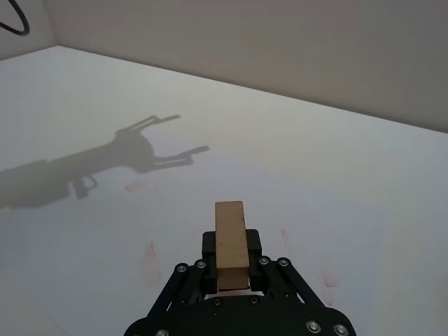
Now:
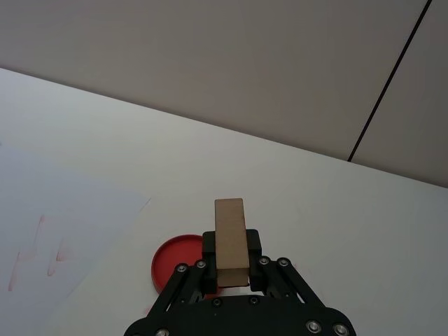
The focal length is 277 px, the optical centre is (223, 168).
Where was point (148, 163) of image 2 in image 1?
[357, 171]
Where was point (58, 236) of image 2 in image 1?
[301, 256]
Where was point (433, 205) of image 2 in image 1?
out of view
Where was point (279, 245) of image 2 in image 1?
out of view
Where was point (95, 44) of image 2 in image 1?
[275, 39]
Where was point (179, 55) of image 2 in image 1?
[385, 43]
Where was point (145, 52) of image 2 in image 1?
[337, 44]
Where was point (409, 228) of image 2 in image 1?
out of view
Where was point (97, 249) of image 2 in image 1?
[353, 278]
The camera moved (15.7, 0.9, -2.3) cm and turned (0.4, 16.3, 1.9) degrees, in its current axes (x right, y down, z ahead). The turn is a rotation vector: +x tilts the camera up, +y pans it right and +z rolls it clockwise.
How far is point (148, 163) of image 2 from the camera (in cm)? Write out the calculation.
In image 1: (357, 171)
Lens distortion: small
With the camera's turn undone = (357, 171) rotated by (-0.4, -16.3, -1.9) degrees = (270, 170)
Shift in x = 270 − 148 = 122 px
Pixels from centre = 270 − 223 = 47 px
Depth = (focal length × move right − pixels from centre × move ahead) ÷ shift = (277 × 15.7 − 47 × (-2.3)) ÷ 122 = (4348.9 − (-108.1)) ÷ 122 = 4457 ÷ 122 = 36.5 cm
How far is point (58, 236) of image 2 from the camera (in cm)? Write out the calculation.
In image 1: (301, 256)
Lens distortion: small
With the camera's turn undone = (301, 256) rotated by (-0.4, -16.3, -1.9) degrees = (223, 253)
Shift in x = 223 − 58 = 165 px
Pixels from centre = 223 − 223 = 0 px
Depth = (focal length × move right − pixels from centre × move ahead) ÷ shift = (277 × 15.7 − 0 × (-2.3)) ÷ 165 = (4348.9 − 0) ÷ 165 = 4348.9 ÷ 165 = 26.4 cm
